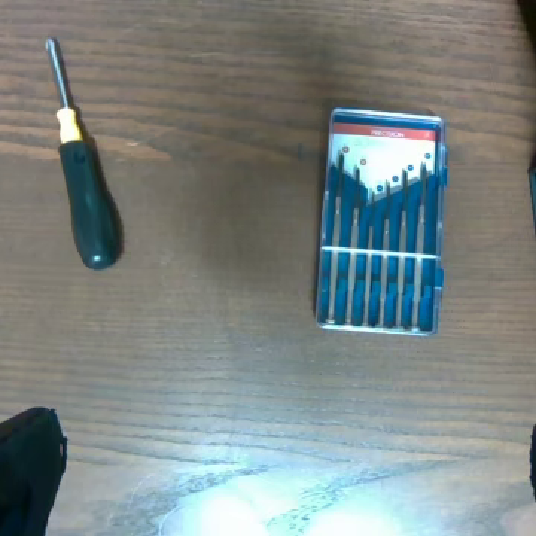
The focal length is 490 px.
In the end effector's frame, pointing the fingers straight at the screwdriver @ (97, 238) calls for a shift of 0.114 metres left and 0.032 metres down.
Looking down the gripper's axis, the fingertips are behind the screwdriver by 0.179 metres.
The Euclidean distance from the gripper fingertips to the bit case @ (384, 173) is 0.226 metres.
